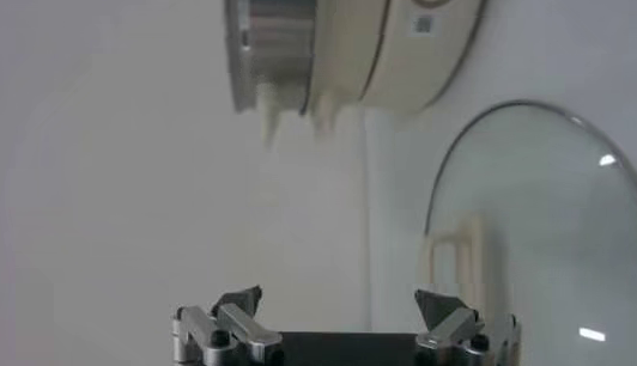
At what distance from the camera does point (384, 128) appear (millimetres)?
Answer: 605 millimetres.
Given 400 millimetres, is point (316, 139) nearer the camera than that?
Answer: No.
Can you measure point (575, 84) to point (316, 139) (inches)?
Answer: 19.6 inches.
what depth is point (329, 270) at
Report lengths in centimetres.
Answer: 69.2 centimetres.
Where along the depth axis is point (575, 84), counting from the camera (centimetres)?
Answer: 24.9 centimetres.
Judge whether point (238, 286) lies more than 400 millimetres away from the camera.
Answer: Yes.
